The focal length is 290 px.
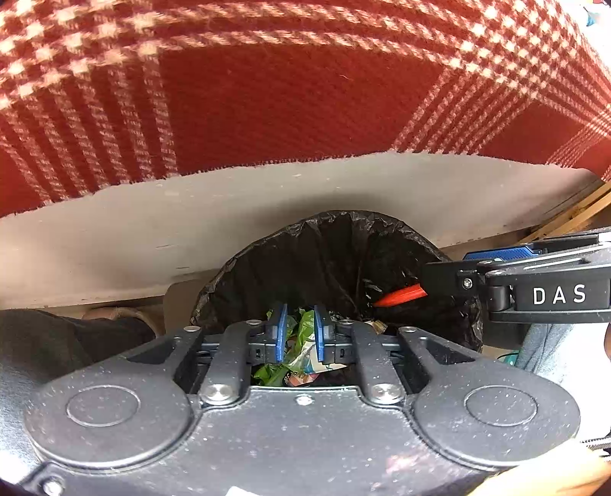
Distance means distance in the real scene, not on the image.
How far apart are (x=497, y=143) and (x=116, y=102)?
23.9 cm

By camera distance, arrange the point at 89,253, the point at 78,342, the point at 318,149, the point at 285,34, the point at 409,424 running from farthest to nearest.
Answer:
the point at 89,253 > the point at 78,342 > the point at 318,149 > the point at 285,34 > the point at 409,424

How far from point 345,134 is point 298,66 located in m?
0.053

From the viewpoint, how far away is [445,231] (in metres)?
0.547

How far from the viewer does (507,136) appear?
164 mm

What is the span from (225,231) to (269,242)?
99mm

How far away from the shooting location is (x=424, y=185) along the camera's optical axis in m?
0.332

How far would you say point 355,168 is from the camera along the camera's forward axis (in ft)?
0.879

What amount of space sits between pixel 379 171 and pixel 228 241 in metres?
0.205

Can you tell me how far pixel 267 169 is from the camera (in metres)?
0.244

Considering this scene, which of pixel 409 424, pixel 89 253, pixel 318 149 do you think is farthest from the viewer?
pixel 89 253

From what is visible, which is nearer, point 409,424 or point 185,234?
point 409,424

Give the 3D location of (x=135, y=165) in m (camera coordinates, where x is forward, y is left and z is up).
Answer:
(0.115, 0.080, 0.036)

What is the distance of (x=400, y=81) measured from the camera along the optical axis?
0.360 feet

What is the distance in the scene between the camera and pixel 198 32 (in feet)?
0.224

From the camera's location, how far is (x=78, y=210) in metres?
0.216

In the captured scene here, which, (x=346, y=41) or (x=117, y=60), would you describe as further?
(x=346, y=41)

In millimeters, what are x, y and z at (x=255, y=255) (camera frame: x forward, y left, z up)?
(263, 45, -14)

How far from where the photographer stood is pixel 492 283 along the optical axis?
0.314 ft

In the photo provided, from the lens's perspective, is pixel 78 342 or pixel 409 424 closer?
pixel 409 424

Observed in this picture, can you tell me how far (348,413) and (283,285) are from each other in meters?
0.266

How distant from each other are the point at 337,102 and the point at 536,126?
0.170m

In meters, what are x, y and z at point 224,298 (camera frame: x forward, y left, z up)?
(0.260, 0.075, -0.055)
